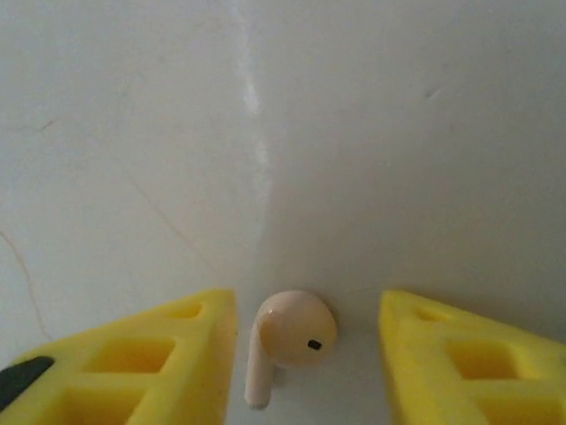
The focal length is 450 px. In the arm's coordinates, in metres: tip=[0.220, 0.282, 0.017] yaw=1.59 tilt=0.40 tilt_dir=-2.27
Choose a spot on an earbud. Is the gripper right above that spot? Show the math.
Earbud: at (295, 329)
Going straight down, the gripper lands at: (312, 302)
Error right in the picture ≈ -0.003 m
Error up in the picture ≈ -0.006 m
Picture right, in the arm's axes = (cos(yaw), sin(yaw)) = (cos(1.59), sin(1.59)) = (-0.019, 1.000)
Picture up, in the arm's axes = (-sin(yaw), cos(yaw)) = (-1.000, -0.019)
Move = error right × picture right + error up × picture up = -0.003 × (-0.019, 1.000) + (-0.006) × (-1.000, -0.019) = (0.006, -0.003) m
Goal = tip + move = (0.220, 0.282) + (0.006, -0.003) = (0.226, 0.279) m
Length of the move = √(0.006² + (-0.003)²) = 0.007 m
Lined up (within 0.02 m)? 0.007 < 0.02, so yes
